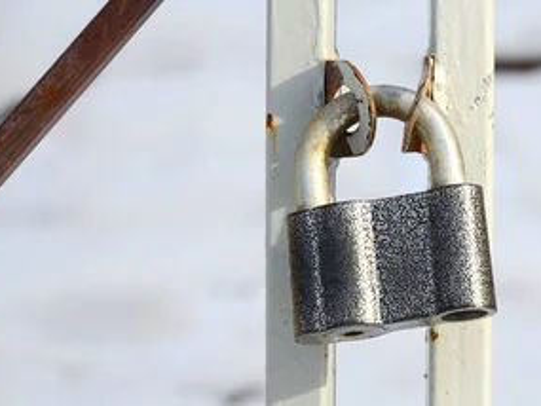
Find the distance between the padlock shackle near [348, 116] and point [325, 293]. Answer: 8.4 cm
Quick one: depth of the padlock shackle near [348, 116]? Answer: 115.3 cm
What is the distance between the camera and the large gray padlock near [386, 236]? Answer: 111.6 cm
